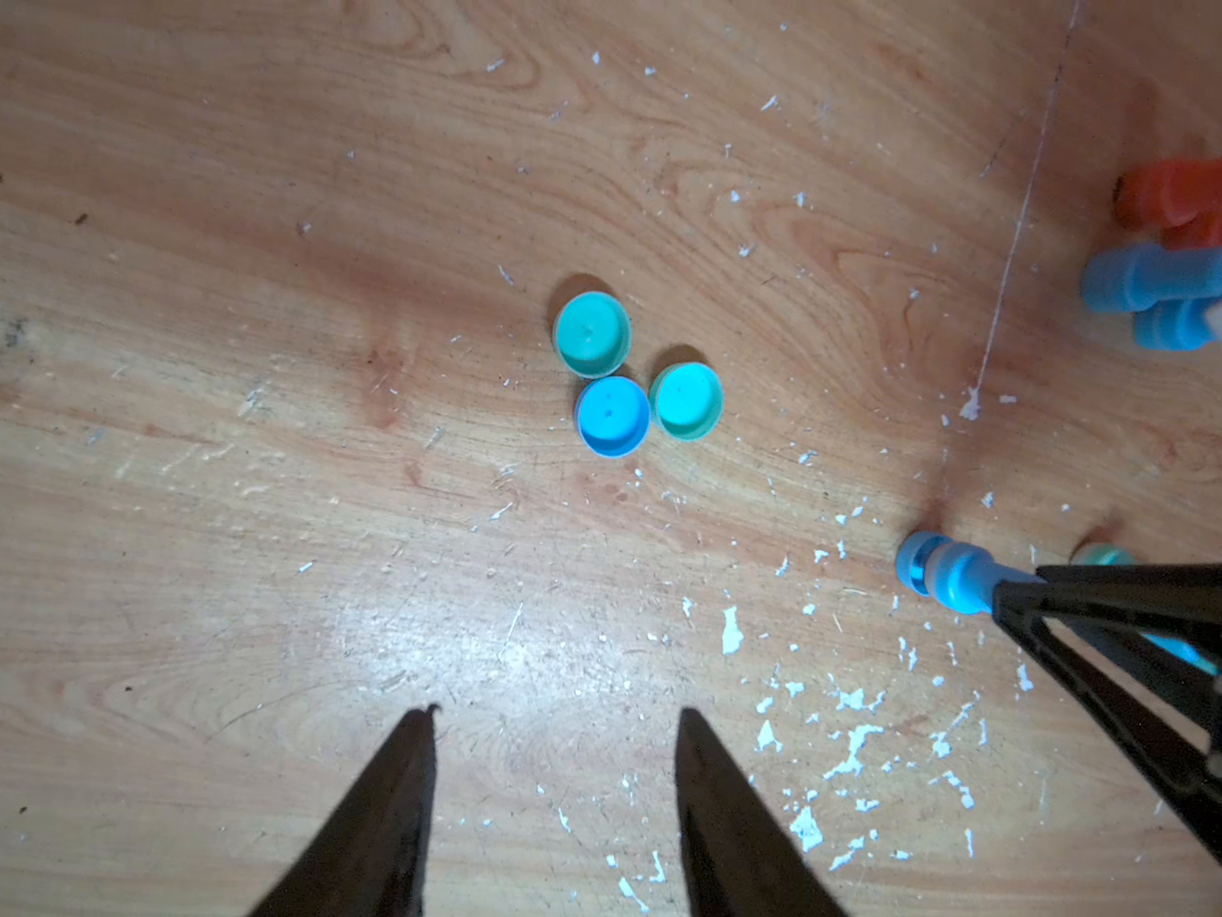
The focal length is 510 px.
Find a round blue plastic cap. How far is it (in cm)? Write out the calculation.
Position in the image: (614, 403)
Endpoints: (612, 377), (612, 458)
Span in pixels = 458 − 377 = 81 px
Real span ≈ 2.7 cm
Distance from the camera = focal length × real span / span in pixels = 510 × 2.7 / 81 = 17.0 cm
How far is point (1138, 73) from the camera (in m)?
0.22
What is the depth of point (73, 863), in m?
0.17
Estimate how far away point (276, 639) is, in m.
0.17
